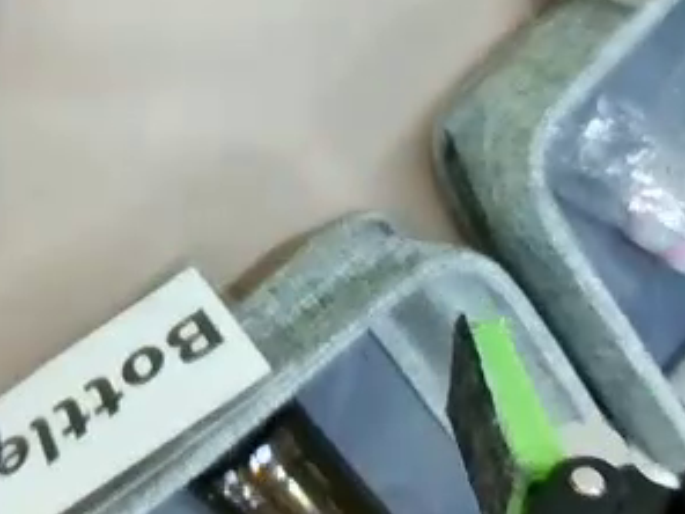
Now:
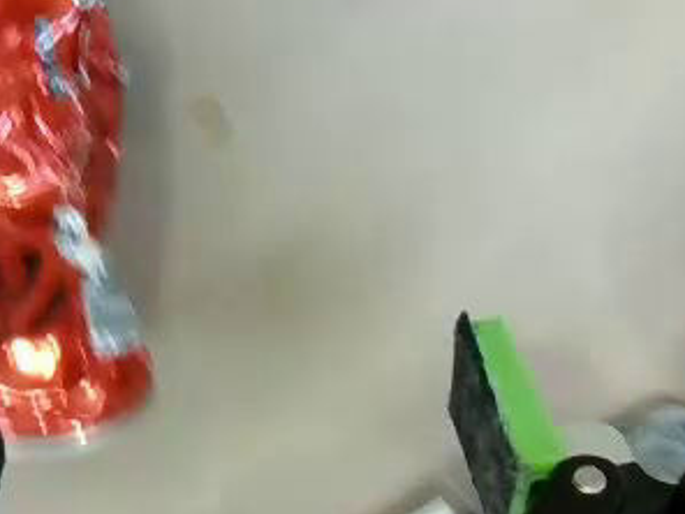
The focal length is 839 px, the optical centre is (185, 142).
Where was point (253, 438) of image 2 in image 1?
[52, 214]
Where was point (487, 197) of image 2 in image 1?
[214, 38]
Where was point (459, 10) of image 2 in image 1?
out of view
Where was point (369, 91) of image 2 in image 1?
out of view
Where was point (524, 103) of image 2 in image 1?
out of view
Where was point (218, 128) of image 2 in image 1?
out of view
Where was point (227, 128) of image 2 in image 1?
out of view
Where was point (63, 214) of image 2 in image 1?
out of view
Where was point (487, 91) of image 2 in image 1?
out of view
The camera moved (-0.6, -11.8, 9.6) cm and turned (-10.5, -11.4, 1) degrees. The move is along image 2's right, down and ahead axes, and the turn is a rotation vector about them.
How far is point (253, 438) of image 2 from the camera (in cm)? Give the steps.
Same point in image 1: (52, 214)
Lens distortion: too large to triangulate
Depth ≈ 23.3 cm
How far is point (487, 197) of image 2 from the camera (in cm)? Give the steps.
Same point in image 1: (214, 38)
Lens distortion: too large to triangulate
Depth ≈ 21.8 cm
